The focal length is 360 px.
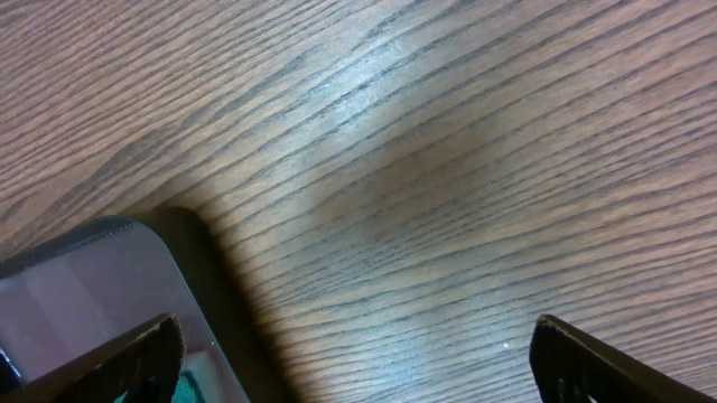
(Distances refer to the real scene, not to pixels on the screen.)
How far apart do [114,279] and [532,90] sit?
0.824 ft

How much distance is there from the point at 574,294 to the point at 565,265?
18 mm

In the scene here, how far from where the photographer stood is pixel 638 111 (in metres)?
0.166

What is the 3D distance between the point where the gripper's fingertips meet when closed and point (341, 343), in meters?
0.128

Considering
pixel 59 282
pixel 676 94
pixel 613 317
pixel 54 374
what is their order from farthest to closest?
pixel 59 282 > pixel 613 317 > pixel 676 94 > pixel 54 374

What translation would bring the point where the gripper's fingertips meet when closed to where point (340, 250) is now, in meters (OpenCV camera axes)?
(-0.008, -0.008, 0.104)

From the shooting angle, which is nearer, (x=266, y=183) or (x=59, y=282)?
(x=266, y=183)

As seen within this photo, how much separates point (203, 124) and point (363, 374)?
16.9cm

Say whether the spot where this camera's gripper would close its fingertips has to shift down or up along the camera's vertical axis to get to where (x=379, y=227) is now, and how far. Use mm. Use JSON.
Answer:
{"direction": "up", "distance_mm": 20}

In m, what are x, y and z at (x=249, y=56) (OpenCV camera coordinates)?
(-0.052, -0.071, 0.178)

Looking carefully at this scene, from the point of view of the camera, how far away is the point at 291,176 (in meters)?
0.191

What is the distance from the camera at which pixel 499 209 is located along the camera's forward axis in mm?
184

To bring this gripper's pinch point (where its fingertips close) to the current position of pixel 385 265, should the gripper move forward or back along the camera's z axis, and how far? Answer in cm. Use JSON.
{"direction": "forward", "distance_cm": 10.3}

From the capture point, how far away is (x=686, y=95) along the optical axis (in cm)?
16.2

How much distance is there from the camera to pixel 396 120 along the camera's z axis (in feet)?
0.585

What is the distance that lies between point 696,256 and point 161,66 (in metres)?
0.285

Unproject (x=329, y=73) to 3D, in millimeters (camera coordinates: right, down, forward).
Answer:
(-12, -62, 176)

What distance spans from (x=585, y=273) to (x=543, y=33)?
0.398 feet

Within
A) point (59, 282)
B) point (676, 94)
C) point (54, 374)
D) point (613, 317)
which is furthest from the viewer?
point (59, 282)

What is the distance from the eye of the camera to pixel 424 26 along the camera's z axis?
166 millimetres

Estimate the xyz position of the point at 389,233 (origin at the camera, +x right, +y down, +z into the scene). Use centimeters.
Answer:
(1.8, 1.8, 19.3)

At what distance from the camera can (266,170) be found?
0.192 m

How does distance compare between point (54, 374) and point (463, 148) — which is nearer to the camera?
point (54, 374)

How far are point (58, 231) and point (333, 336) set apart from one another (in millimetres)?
176

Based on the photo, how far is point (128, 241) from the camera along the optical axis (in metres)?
0.208

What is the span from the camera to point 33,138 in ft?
0.663
